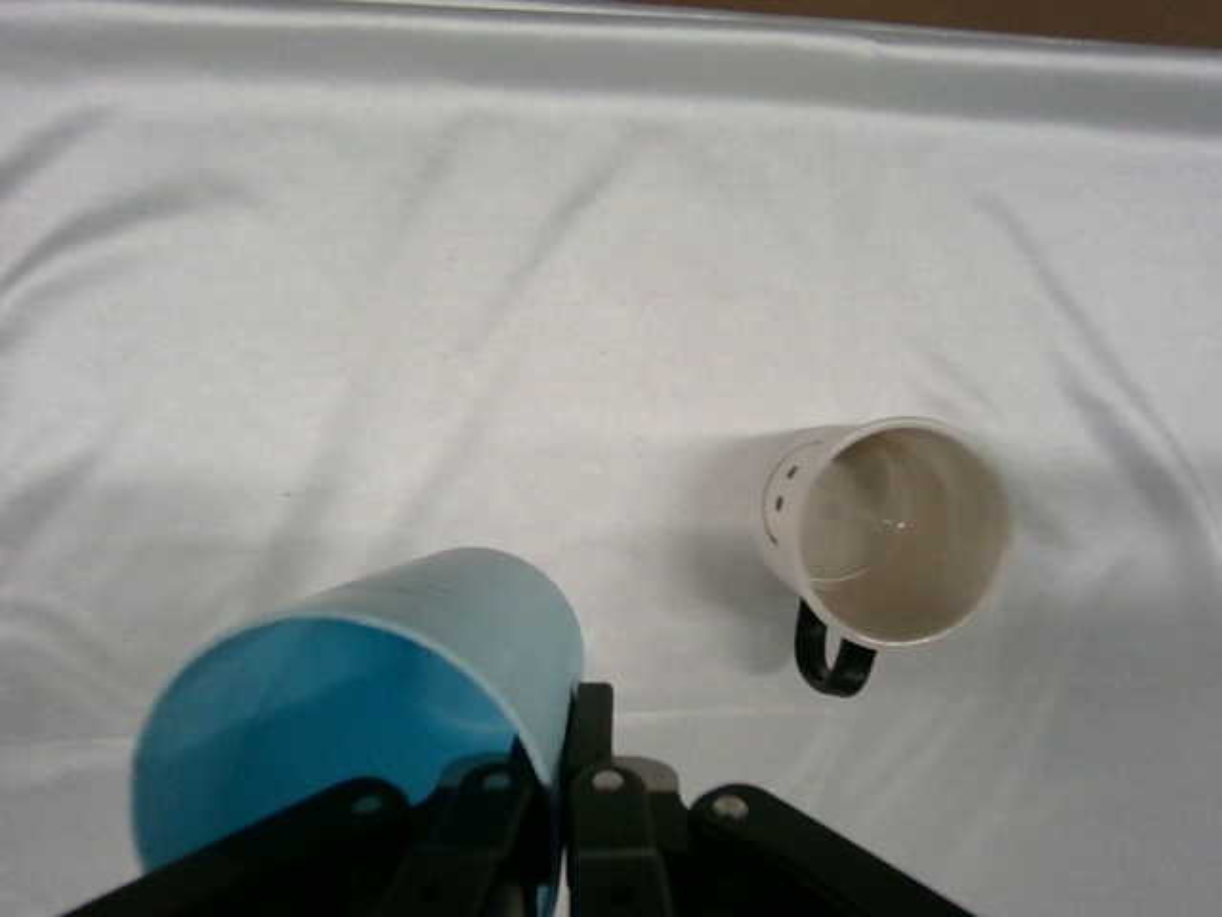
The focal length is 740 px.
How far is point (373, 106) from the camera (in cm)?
35.5
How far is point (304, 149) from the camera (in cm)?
35.5
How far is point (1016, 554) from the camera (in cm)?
38.8
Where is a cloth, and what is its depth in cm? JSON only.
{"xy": [375, 287], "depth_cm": 36.1}
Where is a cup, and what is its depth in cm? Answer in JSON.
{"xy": [881, 516], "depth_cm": 37.8}
